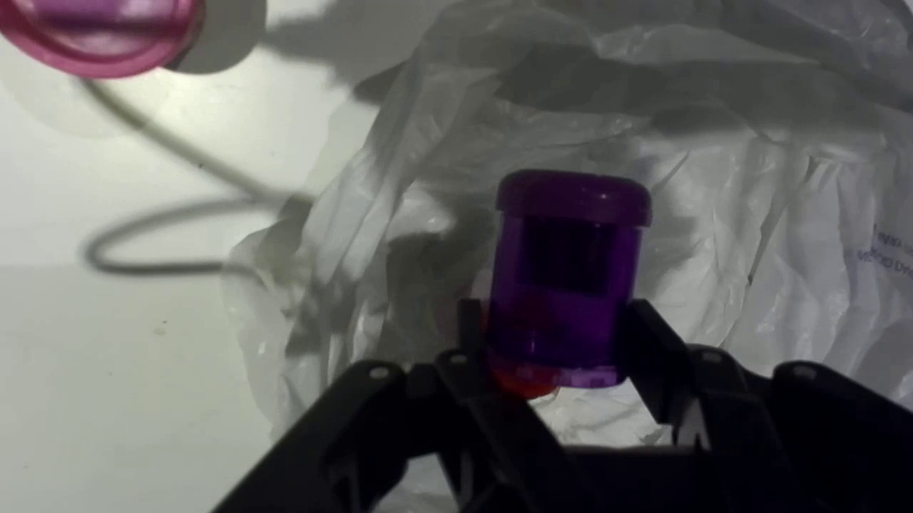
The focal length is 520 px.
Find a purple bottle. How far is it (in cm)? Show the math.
Position in the image: (563, 285)
Edges: (558, 386), (576, 173)
Apparent size = sqrt((576 - 558)**2 + (386 - 173)**2) = 214 px
Physical size ~ 5.8 cm
Distance from the camera = focal length * physical size / apparent size = 520 * 5.8 / 214 = 14.1 cm
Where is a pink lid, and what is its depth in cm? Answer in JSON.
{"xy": [99, 36], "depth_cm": 13.4}
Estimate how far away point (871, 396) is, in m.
0.110
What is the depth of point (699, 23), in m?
0.165
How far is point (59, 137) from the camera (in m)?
0.186
